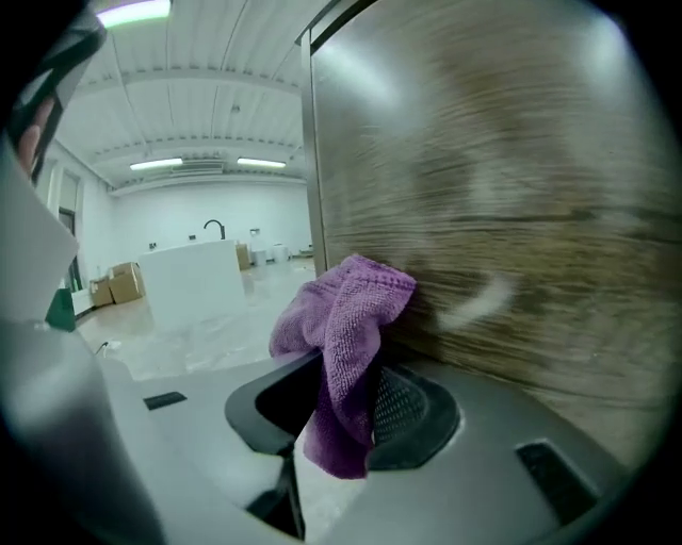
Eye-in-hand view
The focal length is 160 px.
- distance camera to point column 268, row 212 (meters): 4.58
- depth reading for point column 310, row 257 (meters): 4.93
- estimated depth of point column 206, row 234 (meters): 3.55
